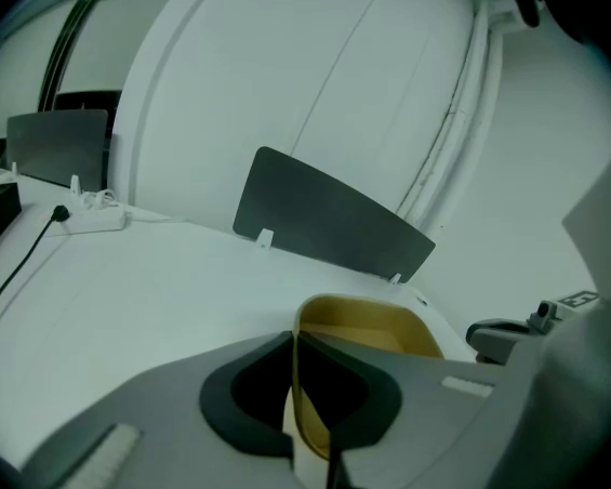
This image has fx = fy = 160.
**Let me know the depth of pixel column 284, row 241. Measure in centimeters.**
around 47.3 cm

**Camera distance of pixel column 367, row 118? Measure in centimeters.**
around 45.3 cm

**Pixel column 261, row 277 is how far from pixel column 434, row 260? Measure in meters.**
around 0.904 m

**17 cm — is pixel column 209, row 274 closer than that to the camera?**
no

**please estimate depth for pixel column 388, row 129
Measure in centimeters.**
around 48.6 cm

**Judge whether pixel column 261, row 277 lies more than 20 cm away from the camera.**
yes

